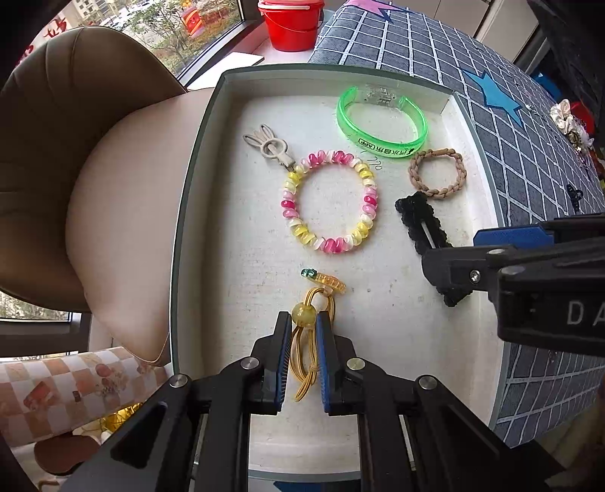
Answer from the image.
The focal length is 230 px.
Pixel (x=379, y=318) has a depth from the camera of 139 mm.
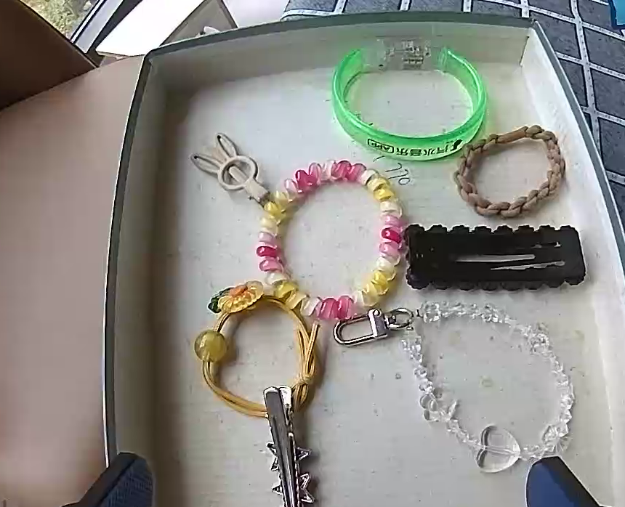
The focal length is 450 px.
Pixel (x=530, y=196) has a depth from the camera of 188 mm.
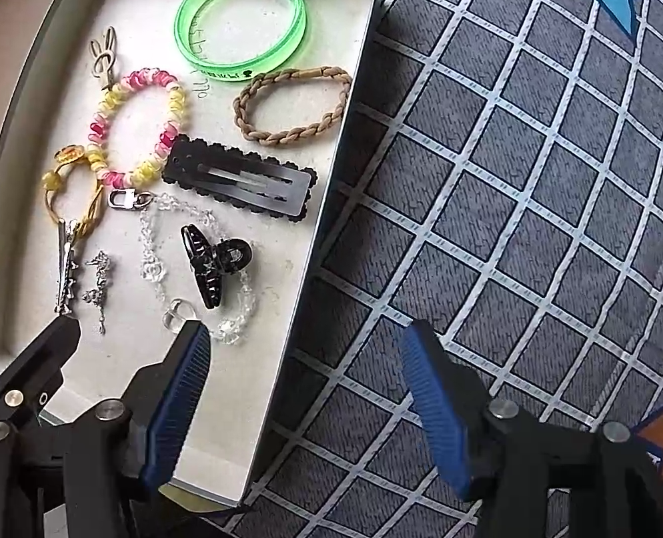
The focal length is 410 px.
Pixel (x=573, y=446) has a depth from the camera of 73 mm.
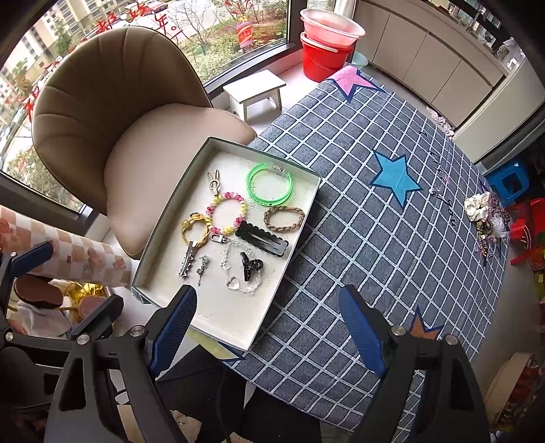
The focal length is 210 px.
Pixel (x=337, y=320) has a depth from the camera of 302 mm.
